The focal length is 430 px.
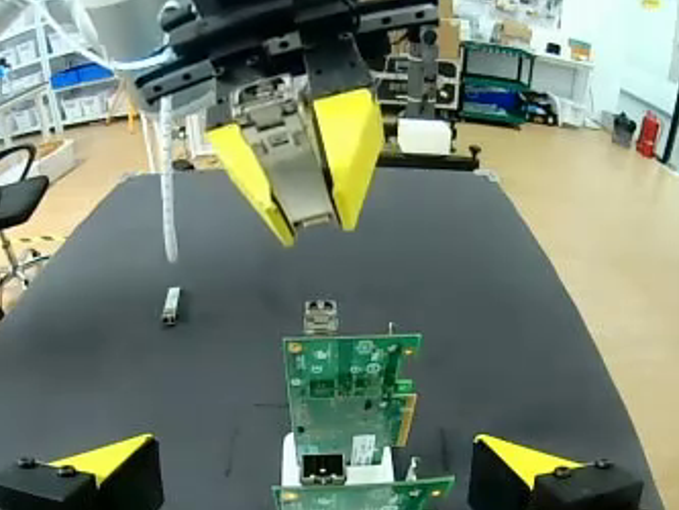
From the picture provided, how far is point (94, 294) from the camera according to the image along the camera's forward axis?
455 millimetres

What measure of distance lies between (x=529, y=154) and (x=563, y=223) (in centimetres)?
108.6

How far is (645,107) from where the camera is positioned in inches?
140.43

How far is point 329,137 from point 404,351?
116 mm

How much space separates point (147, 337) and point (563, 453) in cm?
39.9

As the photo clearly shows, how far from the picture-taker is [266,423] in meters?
0.320

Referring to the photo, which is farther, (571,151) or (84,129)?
(84,129)

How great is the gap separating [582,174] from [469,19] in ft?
6.288

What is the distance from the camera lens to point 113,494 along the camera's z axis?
2.82 inches

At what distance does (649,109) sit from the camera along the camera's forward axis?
138.44 inches

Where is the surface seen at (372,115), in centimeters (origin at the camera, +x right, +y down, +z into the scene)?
(1.0, -4.4, 12.9)

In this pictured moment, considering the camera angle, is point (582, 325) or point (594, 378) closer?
point (594, 378)

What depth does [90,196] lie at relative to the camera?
8.194ft

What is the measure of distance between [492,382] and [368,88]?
30.3 cm

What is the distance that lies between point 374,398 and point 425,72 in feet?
7.493

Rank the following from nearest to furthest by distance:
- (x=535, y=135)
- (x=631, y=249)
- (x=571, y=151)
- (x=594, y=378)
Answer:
(x=594, y=378) → (x=631, y=249) → (x=571, y=151) → (x=535, y=135)

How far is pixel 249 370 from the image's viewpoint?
367 millimetres

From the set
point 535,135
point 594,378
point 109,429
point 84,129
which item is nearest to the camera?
point 109,429

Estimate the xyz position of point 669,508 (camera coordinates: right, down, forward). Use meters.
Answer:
(0.996, 0.722, 0.823)

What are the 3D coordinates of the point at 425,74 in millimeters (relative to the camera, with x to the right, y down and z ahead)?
(470, -1003, 2203)

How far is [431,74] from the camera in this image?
2191 mm

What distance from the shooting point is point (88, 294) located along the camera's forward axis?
45.4 centimetres

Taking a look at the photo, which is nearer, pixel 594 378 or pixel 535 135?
pixel 594 378
